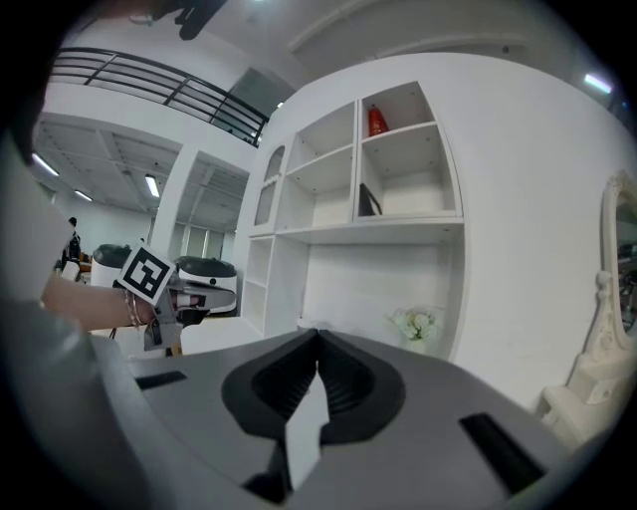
Question: Which of the red bottle seen at 376,122 and the spot at 227,209 is at the front, depth-wise?
Answer: the red bottle seen at 376,122

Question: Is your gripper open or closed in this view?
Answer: My gripper looks closed, with the tips of its black fingers meeting.

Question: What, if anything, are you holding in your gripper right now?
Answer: I don't appear to be holding anything in my gripper.

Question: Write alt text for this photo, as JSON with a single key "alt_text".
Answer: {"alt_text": "Fisheye view over a gripper with black fingers, facing a white shelving unit in a bright room, with a person's arm and a black-and-white square marker to the left."}

Question: Kindly provide the distance between the red bottle seen at 376,122 and the spot at 245,318.
Answer: About 1226 mm, straight-line.

